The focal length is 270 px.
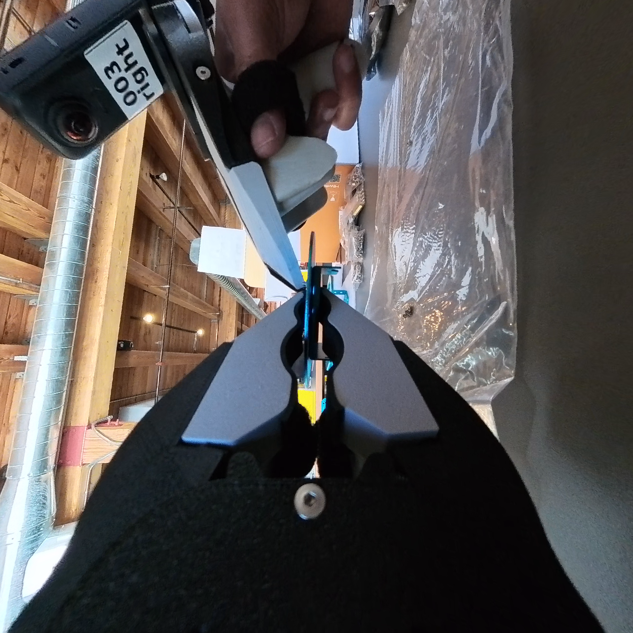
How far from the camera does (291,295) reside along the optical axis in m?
0.85

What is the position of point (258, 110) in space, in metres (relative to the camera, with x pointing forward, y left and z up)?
(0.124, 0.027, 0.096)

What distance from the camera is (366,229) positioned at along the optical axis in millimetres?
336

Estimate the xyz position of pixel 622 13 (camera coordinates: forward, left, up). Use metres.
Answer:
(0.067, -0.077, 0.076)

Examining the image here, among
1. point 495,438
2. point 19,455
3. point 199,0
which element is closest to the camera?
point 495,438

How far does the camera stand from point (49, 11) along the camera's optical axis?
2.64 metres

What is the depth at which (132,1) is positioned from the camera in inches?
5.29

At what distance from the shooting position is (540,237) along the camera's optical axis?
0.09 metres

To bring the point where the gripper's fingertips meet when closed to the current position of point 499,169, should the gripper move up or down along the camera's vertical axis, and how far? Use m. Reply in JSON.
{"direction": "up", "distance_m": 0.044}

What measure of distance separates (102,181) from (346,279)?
11.630 ft

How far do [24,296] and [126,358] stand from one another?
4.312 feet

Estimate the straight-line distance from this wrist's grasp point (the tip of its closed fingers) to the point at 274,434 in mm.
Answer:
96

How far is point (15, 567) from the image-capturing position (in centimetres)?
185.1

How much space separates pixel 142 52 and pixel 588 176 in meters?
0.22

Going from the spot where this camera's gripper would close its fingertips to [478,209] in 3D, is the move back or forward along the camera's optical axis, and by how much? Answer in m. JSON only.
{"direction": "back", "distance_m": 0.034}

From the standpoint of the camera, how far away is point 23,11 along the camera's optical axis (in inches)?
93.41

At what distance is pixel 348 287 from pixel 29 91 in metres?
0.37

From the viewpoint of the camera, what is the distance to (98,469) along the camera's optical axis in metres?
2.55

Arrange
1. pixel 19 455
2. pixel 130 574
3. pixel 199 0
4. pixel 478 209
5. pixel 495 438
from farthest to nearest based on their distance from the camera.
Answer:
pixel 19 455, pixel 199 0, pixel 478 209, pixel 495 438, pixel 130 574

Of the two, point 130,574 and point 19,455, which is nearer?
point 130,574

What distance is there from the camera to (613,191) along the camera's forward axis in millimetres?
68

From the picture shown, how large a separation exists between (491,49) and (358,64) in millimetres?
71

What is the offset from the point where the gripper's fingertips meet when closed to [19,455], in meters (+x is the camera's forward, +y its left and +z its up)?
(1.833, 2.222, -1.051)

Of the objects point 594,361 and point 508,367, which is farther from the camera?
point 508,367

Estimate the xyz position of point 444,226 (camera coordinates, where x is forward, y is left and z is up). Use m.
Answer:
(0.148, -0.071, 0.050)

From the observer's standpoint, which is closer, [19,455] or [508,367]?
[508,367]

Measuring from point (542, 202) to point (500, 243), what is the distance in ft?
0.07
